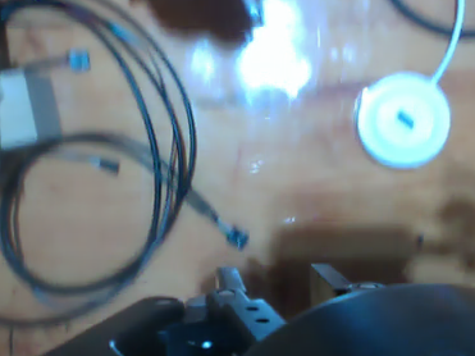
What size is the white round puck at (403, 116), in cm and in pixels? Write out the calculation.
Actual span ~ 6.6 cm
Edge pixels: (403, 72), (403, 168)
Span in the image = 168 - 72 = 96 px
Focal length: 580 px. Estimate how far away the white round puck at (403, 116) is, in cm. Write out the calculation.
Distance = focal length * actual span / span in the image = 580 * 6.6 / 96 = 39.9 cm
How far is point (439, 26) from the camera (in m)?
0.406
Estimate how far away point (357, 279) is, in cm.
42.4
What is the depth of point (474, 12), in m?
0.404
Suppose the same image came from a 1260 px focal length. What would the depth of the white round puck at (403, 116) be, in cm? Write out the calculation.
Distance = focal length * actual span / span in the image = 1260 * 6.6 / 96 = 86.6 cm
